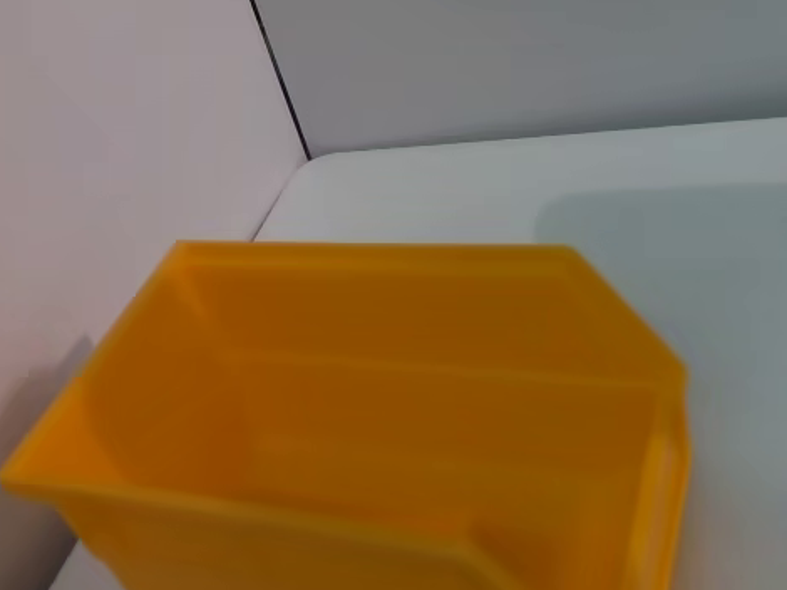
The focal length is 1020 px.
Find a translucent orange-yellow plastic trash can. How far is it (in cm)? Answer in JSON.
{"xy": [318, 445], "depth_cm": 48.8}
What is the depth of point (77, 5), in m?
0.518
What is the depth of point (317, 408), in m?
0.474
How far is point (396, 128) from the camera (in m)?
0.705
